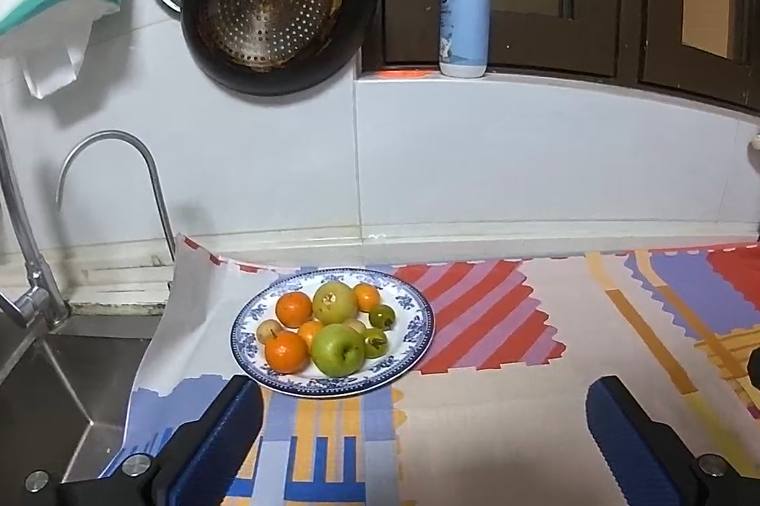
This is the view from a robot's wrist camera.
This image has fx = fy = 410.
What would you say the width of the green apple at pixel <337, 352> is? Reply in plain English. Looks like 48 millimetres.
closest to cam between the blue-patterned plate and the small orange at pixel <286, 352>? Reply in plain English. That would be the small orange.
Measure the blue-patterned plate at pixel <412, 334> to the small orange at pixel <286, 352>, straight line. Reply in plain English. Somewhere around 131 millimetres.
